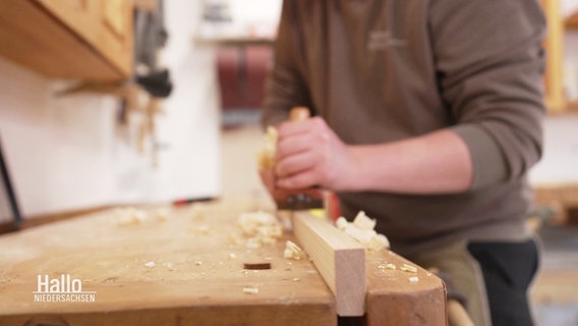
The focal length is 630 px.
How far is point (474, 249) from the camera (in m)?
1.249
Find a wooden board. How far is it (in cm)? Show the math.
Location: (335, 261)
Edge pixels: (302, 211), (364, 313)
Apparent size = √((364 − 302)² + (313 − 211)²) = 119 px
Physical size ≈ 14.3 cm
Distance = focal length × physical size ÷ apparent size = 630 × 14.3 ÷ 119 = 75.7 cm
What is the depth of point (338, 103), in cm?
141.9
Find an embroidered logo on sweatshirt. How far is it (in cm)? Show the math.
Location: (383, 41)
Edge pixels: (367, 41), (406, 42)
Apparent size = √((406 − 367)² + (42 − 41)²) = 39 px
Physical size ≈ 8.3 cm
Distance = focal length × physical size ÷ apparent size = 630 × 8.3 ÷ 39 = 134.1 cm
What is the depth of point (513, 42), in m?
1.165
